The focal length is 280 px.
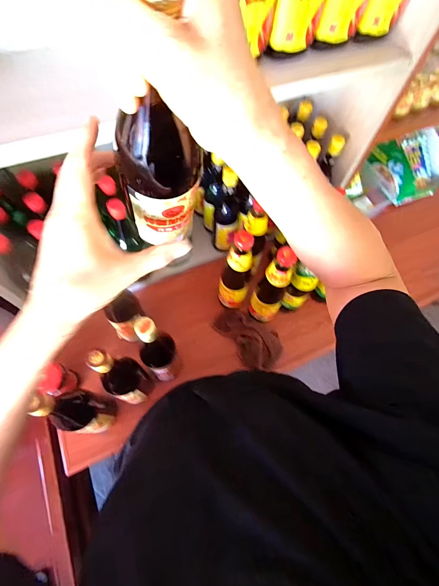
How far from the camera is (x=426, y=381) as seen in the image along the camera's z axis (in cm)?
23.0

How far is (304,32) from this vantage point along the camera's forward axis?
438 millimetres

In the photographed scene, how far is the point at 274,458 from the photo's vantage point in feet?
0.758

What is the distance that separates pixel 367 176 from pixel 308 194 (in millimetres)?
943

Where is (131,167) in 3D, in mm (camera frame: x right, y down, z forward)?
(-69, -98, 218)

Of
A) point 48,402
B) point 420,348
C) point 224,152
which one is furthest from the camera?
point 48,402

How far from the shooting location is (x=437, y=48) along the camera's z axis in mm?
690

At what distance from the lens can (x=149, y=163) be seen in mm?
214

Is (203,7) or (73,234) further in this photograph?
(73,234)

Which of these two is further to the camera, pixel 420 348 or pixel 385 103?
pixel 385 103

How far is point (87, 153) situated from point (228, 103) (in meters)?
0.124

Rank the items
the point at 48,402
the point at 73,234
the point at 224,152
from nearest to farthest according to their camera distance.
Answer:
the point at 224,152, the point at 73,234, the point at 48,402

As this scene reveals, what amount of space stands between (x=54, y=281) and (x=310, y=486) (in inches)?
9.77

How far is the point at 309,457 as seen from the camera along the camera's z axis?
22.3cm

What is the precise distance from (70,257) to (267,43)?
1.525ft

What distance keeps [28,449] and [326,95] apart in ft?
3.513

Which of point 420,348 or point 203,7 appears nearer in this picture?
point 203,7

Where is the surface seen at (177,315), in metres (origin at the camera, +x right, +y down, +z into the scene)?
(-0.117, 0.062, 0.780)

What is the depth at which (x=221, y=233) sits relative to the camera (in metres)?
0.732

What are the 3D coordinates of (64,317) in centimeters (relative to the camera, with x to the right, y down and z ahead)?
(-12.3, 2.0, 22.3)

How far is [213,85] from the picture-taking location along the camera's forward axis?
5.41 inches

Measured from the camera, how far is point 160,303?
78.6 cm

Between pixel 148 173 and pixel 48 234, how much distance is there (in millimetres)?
93
